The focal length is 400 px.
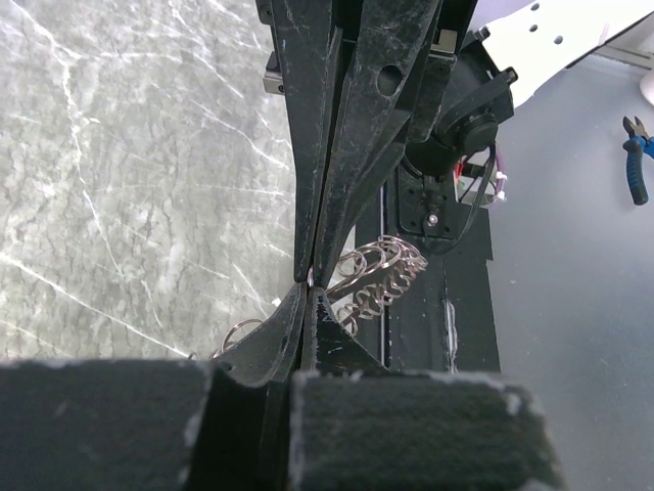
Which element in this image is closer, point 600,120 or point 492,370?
point 492,370

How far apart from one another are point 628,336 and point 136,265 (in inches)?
20.70

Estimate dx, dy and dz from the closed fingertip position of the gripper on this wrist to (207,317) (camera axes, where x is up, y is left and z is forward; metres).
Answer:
(-0.044, 0.098, 0.203)

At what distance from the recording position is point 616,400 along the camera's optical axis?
1.345 feet

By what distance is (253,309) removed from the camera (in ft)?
1.20

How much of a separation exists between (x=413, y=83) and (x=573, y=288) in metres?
0.41

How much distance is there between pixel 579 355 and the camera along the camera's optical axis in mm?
420

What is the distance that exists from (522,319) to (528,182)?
0.18m

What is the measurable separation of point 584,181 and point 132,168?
1.811ft

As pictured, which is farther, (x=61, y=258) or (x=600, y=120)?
(x=600, y=120)

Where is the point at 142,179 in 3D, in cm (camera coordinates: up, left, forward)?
(6.7, 17.9, 38.9)

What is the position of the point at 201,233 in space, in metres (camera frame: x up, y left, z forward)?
(0.014, 0.118, 0.382)

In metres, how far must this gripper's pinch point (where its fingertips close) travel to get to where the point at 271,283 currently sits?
0.23

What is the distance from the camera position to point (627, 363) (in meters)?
0.43

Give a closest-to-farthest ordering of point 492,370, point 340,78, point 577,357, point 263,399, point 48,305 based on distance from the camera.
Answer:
point 263,399 → point 340,78 → point 48,305 → point 492,370 → point 577,357

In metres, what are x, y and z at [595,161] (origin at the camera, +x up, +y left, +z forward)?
(0.121, -0.375, 0.550)

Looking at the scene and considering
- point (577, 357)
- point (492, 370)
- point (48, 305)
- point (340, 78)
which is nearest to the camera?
point (340, 78)

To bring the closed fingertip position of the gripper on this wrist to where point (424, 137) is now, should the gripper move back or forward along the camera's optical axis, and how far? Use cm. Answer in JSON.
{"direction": "forward", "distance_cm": 2.8}

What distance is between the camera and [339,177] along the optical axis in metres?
0.13

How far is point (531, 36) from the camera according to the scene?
32.2cm

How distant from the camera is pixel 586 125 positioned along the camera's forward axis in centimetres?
57.6

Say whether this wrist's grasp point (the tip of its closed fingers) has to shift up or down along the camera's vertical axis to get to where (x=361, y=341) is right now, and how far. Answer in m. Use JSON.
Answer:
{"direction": "down", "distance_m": 0.070}

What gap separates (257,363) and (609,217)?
582 millimetres

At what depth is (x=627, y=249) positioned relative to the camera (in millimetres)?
499

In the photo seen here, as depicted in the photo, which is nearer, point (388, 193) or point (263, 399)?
point (263, 399)

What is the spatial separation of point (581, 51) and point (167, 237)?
0.39 metres

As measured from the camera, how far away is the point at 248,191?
41.1 centimetres
